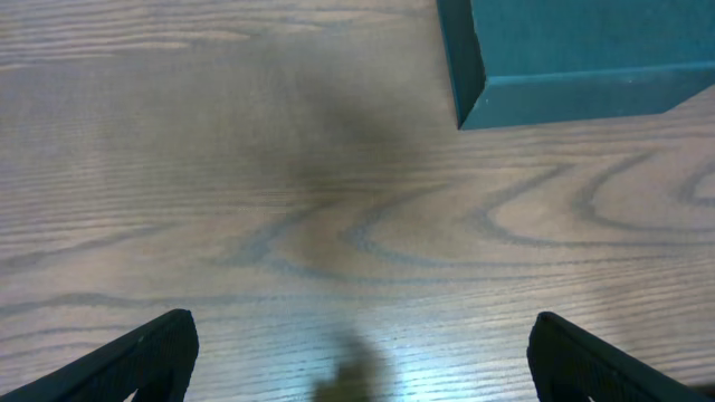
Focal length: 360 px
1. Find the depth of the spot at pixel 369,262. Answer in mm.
Around 314 mm.
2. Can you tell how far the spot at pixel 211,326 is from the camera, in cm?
Around 30.2 cm.
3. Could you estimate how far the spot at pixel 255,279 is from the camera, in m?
Around 0.310 m.
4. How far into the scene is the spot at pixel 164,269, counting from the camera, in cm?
Around 31.2 cm.
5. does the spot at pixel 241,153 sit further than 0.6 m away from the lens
No.
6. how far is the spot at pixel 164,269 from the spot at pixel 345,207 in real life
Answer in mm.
Around 166 mm.
